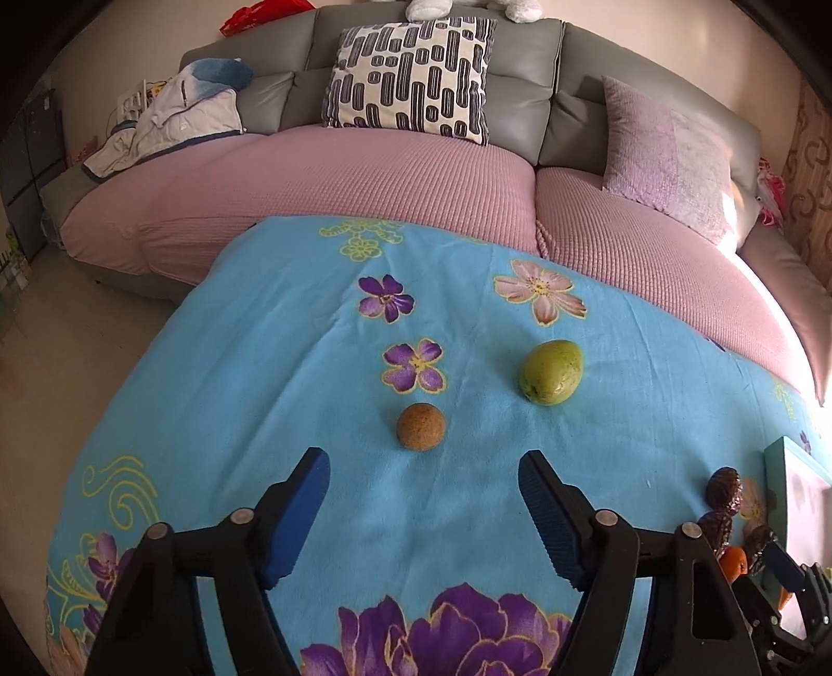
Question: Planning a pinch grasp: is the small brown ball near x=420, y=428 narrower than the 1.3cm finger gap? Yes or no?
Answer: no

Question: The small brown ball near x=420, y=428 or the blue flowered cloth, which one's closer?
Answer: small brown ball

